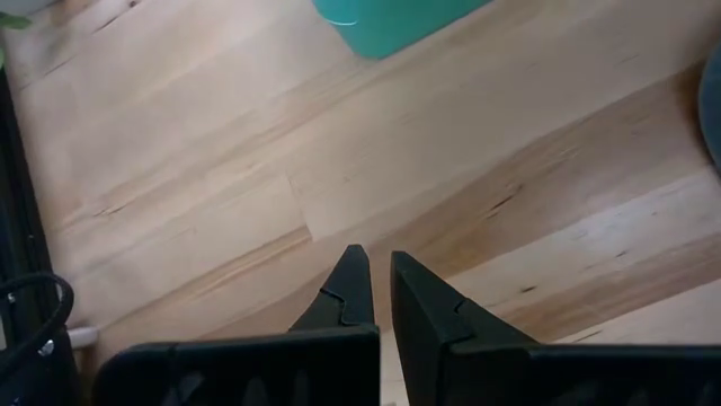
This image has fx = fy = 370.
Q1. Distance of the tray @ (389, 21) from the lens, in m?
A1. around 0.170 m

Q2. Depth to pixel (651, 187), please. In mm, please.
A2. around 167 mm

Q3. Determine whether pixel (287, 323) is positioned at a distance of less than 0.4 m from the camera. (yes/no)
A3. yes

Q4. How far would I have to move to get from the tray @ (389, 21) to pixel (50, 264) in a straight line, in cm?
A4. around 26.1 cm

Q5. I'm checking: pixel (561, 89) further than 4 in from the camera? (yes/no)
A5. yes

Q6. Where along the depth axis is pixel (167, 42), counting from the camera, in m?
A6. around 0.238 m

